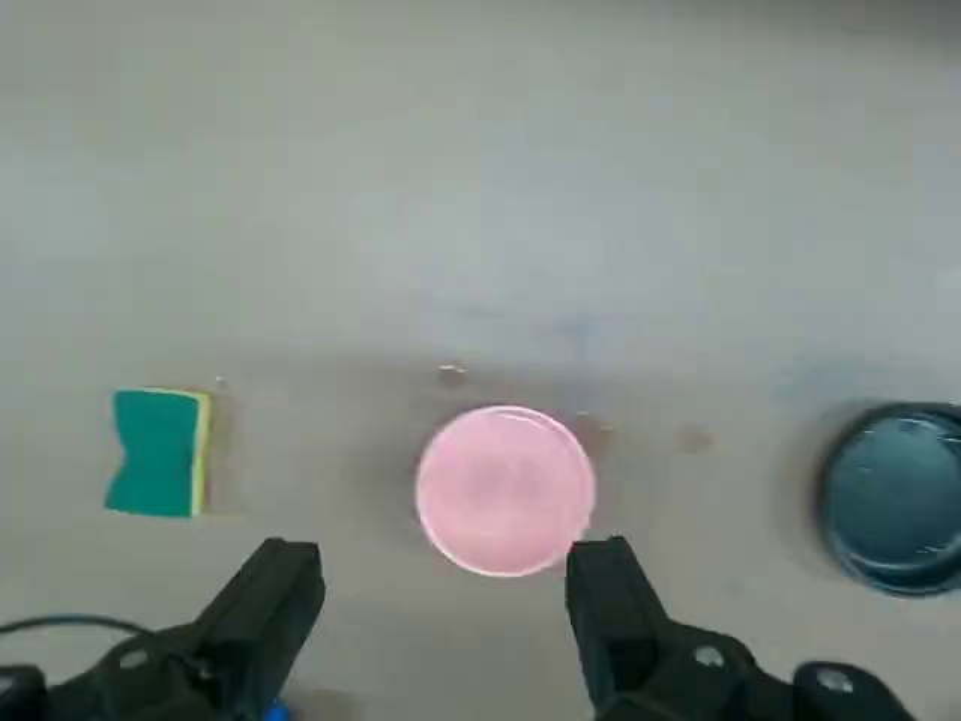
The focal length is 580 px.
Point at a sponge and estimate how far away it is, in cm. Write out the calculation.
Location: (159, 451)
Edges: (155, 515), (165, 389)
Span in pixels = sqrt((165 - 155)**2 + (515 - 389)**2) = 126 px
Physical span ~ 10.6 cm
Depth = focal length * physical span / span in pixels = 580 * 10.6 / 126 = 48.8 cm
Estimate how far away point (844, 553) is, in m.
0.486
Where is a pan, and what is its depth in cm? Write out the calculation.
Location: (903, 497)
Edges: (888, 404), (888, 594)
Span in pixels = 594 - 404 = 190 px
Physical span ~ 16.0 cm
Depth = focal length * physical span / span in pixels = 580 * 16.0 / 190 = 48.8 cm
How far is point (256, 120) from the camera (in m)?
0.467
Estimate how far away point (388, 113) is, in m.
0.466
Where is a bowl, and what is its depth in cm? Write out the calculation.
Location: (503, 488)
Edges: (415, 491), (595, 491)
Span in pixels = 595 - 415 = 180 px
Physical span ~ 13.9 cm
Depth = focal length * physical span / span in pixels = 580 * 13.9 / 180 = 44.8 cm
